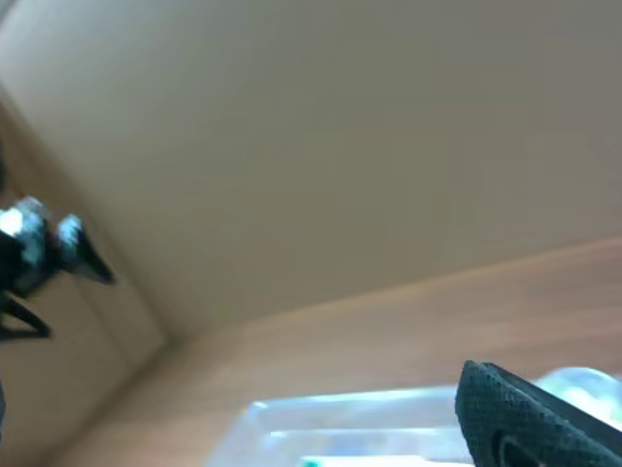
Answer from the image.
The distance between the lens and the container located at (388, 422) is 37.3 centimeters.
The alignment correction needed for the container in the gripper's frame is 11.4 centimeters to the right and 23.8 centimeters down.
